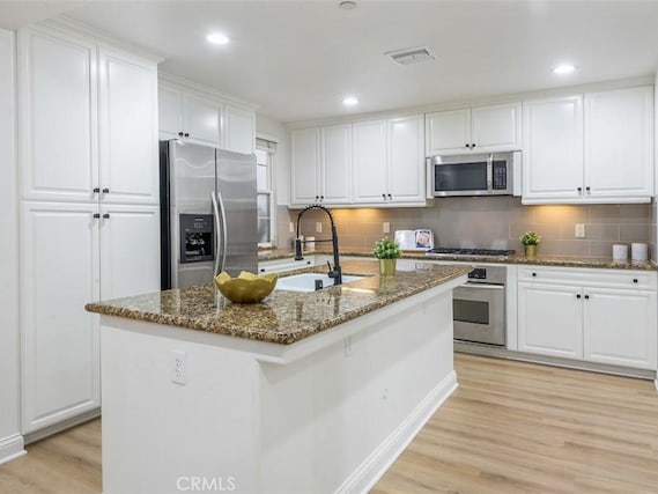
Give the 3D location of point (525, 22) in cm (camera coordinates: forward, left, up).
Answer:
(282, -114, 130)

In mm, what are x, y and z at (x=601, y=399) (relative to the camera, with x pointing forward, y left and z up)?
(3341, -1874, -1049)

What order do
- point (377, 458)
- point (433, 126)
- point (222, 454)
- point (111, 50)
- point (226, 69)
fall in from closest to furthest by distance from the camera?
1. point (222, 454)
2. point (377, 458)
3. point (111, 50)
4. point (226, 69)
5. point (433, 126)

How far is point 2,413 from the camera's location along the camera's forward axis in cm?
245

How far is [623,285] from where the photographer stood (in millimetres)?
3764

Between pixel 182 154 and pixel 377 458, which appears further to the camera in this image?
pixel 182 154

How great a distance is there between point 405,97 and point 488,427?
2.96 m

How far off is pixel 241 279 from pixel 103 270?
1437 mm

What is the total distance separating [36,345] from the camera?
8.51 feet

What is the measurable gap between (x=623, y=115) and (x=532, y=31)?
156 cm

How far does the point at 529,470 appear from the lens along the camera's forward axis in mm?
2388

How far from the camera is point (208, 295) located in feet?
7.09

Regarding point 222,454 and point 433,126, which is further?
point 433,126

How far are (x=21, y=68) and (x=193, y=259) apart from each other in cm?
153

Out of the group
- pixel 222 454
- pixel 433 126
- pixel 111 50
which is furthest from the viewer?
pixel 433 126

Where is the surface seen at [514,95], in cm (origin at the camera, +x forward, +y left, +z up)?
(439, -167, 137)

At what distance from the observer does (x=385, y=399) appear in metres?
2.45

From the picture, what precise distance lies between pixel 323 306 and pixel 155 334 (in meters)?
0.64

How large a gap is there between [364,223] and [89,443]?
3633 millimetres

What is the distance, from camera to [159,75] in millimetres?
3644

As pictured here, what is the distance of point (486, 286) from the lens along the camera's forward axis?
4.29m

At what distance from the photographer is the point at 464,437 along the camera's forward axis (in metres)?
2.74

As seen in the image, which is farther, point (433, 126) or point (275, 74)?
point (433, 126)
